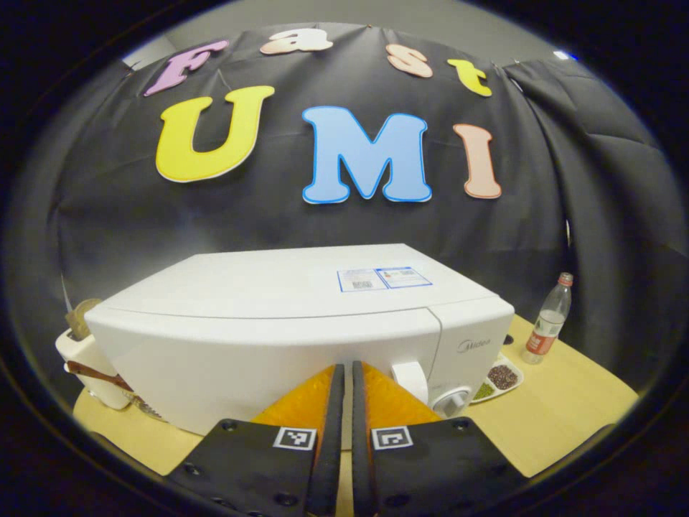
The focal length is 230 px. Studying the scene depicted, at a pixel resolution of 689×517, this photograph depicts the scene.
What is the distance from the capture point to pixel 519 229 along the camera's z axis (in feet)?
2.167

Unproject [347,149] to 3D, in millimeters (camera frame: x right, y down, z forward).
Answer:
(5, -329, 549)

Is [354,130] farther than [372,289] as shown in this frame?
Yes

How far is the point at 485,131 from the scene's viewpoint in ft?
1.924

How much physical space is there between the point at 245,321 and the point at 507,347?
58.6 cm

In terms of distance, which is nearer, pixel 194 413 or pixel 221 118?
pixel 194 413

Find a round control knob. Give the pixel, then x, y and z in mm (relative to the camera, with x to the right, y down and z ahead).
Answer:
(453, 401), at (107, 159, 165)

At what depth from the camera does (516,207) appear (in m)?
0.644

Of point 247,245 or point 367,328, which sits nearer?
point 367,328

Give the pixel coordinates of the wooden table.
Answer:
[571, 408]

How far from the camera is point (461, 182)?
2.054ft

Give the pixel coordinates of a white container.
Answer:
(85, 360)

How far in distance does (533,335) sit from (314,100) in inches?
33.47

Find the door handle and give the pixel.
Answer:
(412,379)

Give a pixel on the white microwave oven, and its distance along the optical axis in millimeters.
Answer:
[291, 324], 146 millimeters

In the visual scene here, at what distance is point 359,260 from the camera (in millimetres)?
302

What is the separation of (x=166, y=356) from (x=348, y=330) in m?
0.153

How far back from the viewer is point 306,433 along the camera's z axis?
0.064 metres

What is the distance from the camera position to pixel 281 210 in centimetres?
55.8

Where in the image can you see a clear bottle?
(547, 322)

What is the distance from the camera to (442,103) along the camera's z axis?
54.8 centimetres

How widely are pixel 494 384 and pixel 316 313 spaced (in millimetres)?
412

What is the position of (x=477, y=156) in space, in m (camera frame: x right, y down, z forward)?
(0.444, -0.397, 0.607)
